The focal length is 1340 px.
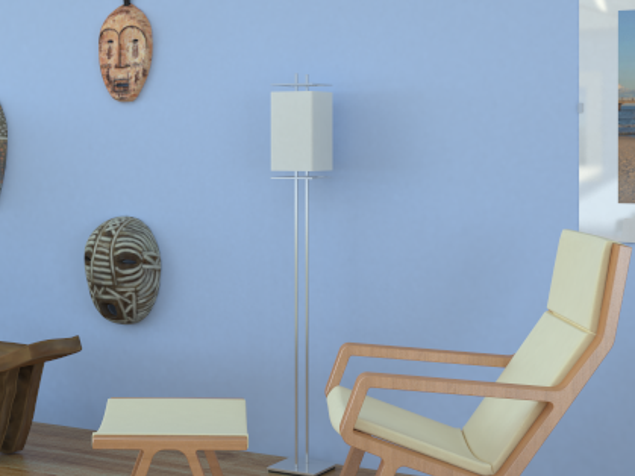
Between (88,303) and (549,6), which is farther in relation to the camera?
(88,303)

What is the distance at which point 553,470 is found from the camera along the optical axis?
499 cm

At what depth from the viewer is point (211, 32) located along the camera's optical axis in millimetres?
5488

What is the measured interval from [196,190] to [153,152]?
0.86 feet

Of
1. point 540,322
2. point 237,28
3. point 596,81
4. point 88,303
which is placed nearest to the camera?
point 540,322

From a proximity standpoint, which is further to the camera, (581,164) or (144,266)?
(144,266)

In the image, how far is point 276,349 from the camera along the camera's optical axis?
5448mm

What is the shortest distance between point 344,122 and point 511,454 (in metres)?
1.73

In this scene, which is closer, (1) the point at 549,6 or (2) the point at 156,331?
(1) the point at 549,6

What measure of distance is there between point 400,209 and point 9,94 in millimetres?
1959

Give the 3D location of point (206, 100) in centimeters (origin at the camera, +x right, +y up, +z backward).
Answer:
(-46, 57, -552)

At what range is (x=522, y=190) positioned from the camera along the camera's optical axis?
16.3 ft

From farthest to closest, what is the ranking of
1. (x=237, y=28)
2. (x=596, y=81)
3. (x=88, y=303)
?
(x=88, y=303)
(x=237, y=28)
(x=596, y=81)

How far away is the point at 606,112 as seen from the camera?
15.8ft

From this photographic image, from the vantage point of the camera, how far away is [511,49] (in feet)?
16.2

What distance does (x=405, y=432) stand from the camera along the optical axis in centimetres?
410

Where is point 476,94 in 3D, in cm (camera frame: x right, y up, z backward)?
(58, 53, -501)

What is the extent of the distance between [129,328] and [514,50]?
6.65ft

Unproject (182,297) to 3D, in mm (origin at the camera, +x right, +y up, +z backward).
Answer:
(-565, -251, -5630)

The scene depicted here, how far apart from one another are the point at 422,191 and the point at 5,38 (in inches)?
83.3

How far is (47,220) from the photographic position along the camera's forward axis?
5918mm

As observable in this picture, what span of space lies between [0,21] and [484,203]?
7.90 feet

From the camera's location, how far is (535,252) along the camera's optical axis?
4959 mm
